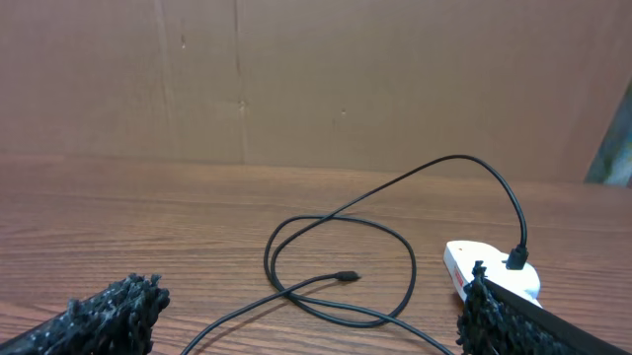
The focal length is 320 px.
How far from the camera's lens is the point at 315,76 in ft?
1.888

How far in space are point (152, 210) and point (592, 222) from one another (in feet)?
2.195

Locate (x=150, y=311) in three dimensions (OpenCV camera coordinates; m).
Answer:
(-0.047, 0.039, 0.091)

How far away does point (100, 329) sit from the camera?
7.0 centimetres

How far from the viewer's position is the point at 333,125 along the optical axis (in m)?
0.609

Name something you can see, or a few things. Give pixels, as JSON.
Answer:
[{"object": "charger", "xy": [459, 156]}]

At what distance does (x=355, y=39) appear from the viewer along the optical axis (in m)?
0.546

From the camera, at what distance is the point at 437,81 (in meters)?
0.562

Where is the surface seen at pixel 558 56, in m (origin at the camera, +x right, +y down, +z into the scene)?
(0.410, -0.200, 0.531)

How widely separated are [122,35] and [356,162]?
489 mm

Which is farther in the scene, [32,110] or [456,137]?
[32,110]

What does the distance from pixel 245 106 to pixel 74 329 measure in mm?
575

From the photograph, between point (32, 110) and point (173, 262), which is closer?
point (173, 262)

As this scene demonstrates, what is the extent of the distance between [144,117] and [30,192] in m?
0.223

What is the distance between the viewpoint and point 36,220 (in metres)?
0.449

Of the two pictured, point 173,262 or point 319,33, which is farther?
point 319,33

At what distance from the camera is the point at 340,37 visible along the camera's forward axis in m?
0.547

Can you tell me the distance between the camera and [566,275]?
375mm
